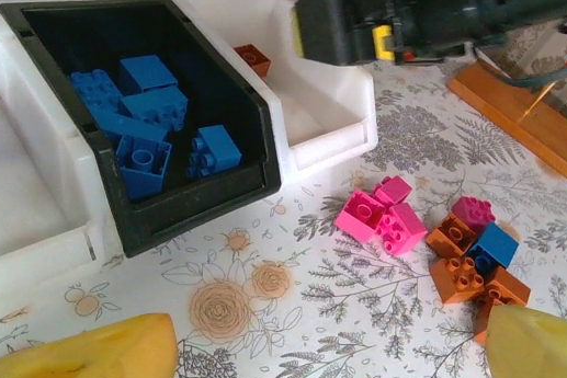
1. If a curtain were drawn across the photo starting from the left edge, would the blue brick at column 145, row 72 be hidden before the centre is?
yes
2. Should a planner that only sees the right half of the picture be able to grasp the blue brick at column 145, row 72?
no
